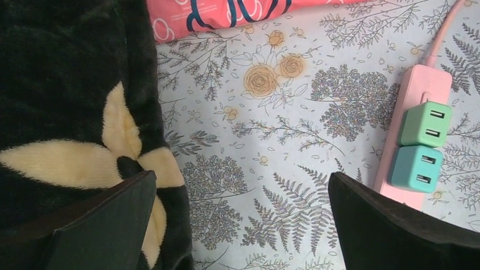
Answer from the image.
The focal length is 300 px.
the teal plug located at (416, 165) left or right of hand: right
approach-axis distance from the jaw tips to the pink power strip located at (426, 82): 17.3 cm
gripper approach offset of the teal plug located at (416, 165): 7.3 cm
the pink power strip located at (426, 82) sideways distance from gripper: right 19.5 cm
